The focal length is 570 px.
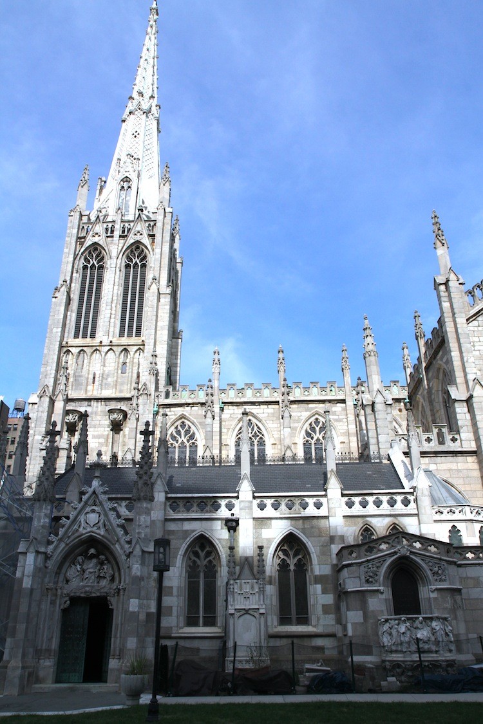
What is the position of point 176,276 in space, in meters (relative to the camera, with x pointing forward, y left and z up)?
(52.88, 5.97, 7.90)

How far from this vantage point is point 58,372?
39.5m

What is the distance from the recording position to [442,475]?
2536cm

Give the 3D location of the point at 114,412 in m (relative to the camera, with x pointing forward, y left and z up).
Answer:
(36.53, 8.07, -3.24)

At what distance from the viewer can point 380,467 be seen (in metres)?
24.2

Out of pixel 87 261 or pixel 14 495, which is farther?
pixel 87 261

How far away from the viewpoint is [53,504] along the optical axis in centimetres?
1772

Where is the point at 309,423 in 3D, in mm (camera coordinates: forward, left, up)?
(36344, -4309, -3880)

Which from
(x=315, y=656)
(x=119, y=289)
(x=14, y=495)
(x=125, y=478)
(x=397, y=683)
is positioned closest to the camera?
(x=397, y=683)

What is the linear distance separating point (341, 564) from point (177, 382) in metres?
30.9

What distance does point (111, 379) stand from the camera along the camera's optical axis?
1572 inches

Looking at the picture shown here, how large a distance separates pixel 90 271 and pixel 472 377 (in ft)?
97.5

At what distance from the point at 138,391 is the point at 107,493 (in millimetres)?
15281

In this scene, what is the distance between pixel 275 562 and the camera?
18562 millimetres

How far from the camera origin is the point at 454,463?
25.7m

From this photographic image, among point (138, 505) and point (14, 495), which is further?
point (14, 495)

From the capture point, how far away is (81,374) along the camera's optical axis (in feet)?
132

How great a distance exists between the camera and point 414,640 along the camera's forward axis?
48.8 ft

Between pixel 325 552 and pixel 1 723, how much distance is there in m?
10.8

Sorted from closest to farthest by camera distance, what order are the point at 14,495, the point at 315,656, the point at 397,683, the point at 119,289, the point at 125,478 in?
the point at 397,683, the point at 315,656, the point at 14,495, the point at 125,478, the point at 119,289

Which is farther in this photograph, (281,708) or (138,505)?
(138,505)

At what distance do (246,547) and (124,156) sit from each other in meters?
44.9

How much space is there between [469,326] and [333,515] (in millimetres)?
14499
